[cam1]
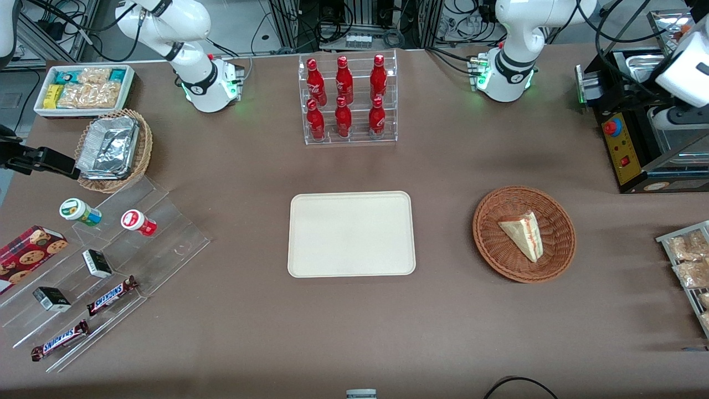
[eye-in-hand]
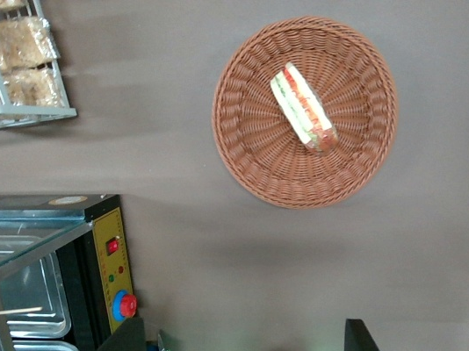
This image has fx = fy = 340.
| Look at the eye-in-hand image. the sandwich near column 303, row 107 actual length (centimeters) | 14.8 |
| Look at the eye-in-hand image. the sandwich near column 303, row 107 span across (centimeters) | 5.1 |
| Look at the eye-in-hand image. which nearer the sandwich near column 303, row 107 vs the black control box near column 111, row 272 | sandwich |
